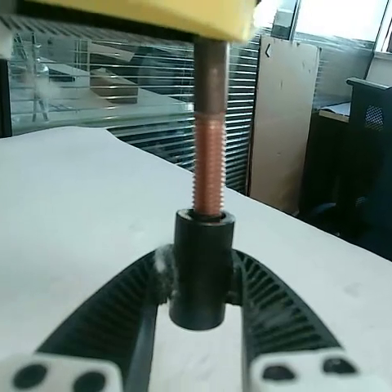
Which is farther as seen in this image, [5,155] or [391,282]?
[5,155]

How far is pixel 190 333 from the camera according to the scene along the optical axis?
294 millimetres

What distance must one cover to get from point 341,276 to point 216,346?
18.8 centimetres

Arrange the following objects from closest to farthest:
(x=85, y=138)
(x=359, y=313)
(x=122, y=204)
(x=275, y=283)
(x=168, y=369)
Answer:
(x=275, y=283) → (x=168, y=369) → (x=359, y=313) → (x=122, y=204) → (x=85, y=138)

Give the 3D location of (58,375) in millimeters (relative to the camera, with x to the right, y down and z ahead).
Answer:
(-27, 35, 74)

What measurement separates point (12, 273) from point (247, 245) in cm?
23.8

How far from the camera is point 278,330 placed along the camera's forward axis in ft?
0.29

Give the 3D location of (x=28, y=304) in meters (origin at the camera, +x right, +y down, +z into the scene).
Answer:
(-0.130, 0.085, 0.295)

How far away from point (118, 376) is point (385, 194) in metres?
0.55

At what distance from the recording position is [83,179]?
0.52 meters

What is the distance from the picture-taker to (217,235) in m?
0.12

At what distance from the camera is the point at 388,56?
2496mm

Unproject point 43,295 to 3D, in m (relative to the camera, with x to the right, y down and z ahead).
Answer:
(-0.124, 0.081, 0.306)

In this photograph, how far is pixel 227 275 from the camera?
0.398 ft

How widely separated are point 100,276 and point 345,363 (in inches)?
11.30

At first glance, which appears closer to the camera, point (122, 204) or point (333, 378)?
point (333, 378)

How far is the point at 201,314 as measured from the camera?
121 millimetres

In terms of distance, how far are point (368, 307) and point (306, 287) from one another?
0.207 ft

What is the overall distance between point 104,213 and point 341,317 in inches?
10.97

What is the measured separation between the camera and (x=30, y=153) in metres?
0.57

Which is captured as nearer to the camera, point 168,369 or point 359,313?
point 168,369

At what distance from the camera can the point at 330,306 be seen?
353mm

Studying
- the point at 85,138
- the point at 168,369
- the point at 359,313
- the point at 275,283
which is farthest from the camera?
the point at 85,138
